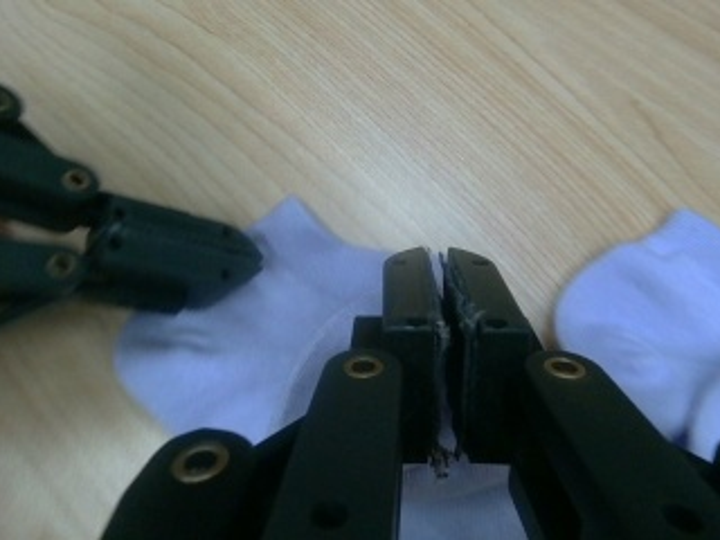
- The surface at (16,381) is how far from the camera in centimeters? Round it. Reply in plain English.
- About 14 cm from the camera.
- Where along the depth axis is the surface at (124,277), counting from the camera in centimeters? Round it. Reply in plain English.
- 12 cm.
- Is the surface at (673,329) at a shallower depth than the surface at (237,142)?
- Yes
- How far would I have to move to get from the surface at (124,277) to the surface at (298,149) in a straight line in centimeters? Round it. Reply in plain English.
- They're about 8 cm apart.
